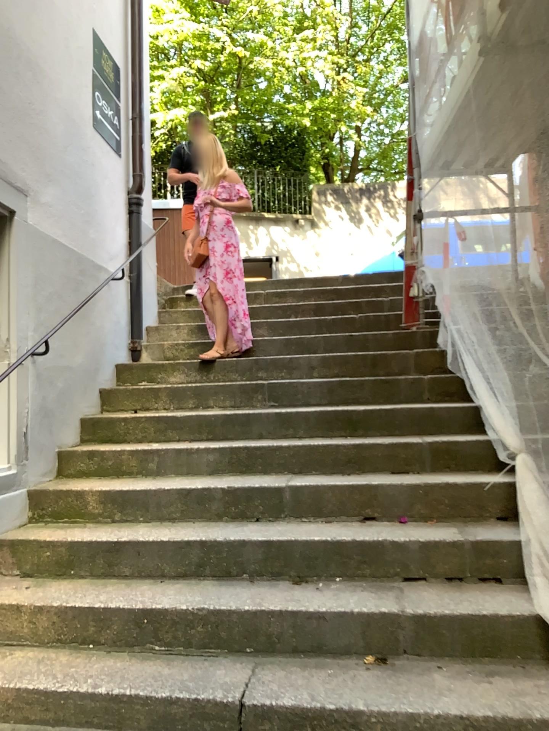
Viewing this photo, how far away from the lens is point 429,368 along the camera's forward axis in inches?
157

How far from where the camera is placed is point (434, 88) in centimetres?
405

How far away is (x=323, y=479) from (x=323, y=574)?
23.0 inches

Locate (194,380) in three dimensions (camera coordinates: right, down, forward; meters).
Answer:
(-0.56, 0.11, 4.27)

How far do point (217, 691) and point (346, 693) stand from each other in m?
0.42

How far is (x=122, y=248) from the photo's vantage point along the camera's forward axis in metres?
4.82

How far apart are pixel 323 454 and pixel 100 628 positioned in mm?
1433

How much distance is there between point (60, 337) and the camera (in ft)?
11.6

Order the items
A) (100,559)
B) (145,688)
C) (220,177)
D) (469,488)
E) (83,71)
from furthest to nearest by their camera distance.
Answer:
(220,177) → (83,71) → (469,488) → (100,559) → (145,688)

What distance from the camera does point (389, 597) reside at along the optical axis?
7.60 feet

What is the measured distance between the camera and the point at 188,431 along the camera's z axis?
3689mm

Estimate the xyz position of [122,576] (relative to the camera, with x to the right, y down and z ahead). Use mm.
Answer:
(-655, 918, 2639)

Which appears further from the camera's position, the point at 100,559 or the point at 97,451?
the point at 97,451

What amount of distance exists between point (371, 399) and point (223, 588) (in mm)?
1580

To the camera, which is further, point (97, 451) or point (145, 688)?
point (97, 451)

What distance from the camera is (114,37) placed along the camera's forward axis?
472 centimetres

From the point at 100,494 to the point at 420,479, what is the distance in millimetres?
1605

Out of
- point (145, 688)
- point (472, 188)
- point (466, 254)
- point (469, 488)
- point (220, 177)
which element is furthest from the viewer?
point (220, 177)

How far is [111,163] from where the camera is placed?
4605 mm

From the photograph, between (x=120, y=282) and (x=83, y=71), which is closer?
(x=83, y=71)

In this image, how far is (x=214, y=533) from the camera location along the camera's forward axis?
9.08 feet

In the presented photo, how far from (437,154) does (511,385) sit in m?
1.84

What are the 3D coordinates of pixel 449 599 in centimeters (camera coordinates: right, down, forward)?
(64, 88, 228)
